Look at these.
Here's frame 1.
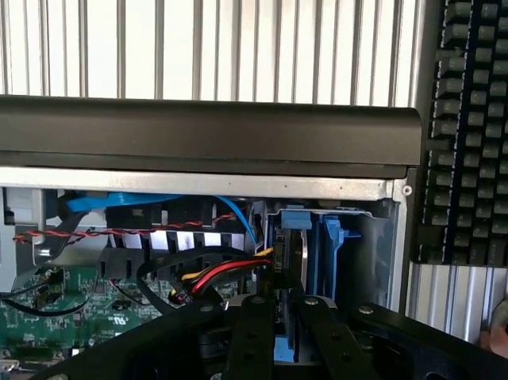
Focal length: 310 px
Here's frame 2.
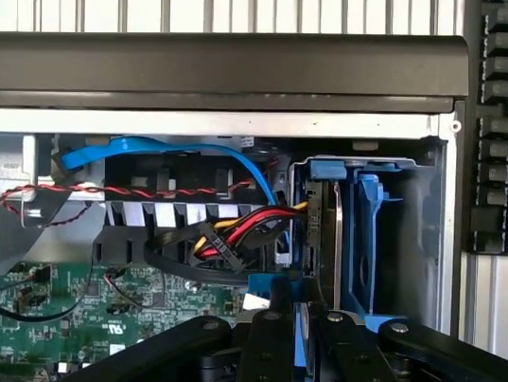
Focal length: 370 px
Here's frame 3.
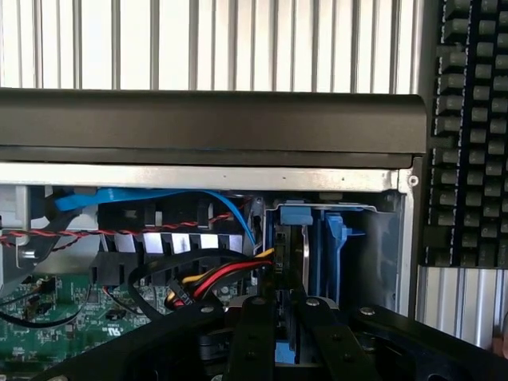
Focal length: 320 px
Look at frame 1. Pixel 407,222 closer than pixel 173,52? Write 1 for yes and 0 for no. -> 1
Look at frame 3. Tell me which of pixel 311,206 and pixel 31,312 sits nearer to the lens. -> pixel 311,206
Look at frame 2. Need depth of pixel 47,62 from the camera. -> 16.9 centimetres
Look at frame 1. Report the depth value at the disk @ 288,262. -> 18.1 centimetres
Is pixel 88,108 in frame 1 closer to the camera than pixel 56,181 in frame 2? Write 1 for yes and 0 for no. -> 1
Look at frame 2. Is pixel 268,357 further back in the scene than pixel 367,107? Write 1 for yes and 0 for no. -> 0
